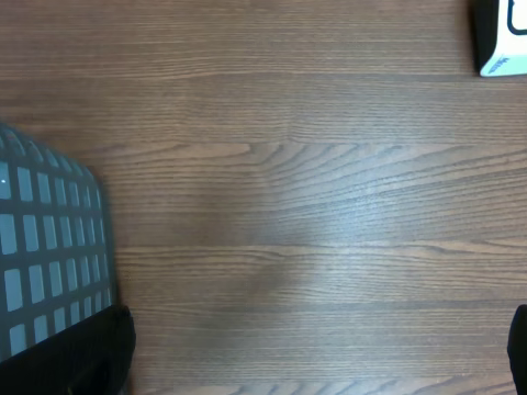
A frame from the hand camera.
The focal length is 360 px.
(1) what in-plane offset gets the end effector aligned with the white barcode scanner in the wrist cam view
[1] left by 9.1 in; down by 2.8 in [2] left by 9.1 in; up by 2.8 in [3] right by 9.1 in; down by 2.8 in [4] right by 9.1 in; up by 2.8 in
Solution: [4]
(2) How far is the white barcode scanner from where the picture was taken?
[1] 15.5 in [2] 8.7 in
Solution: [1]
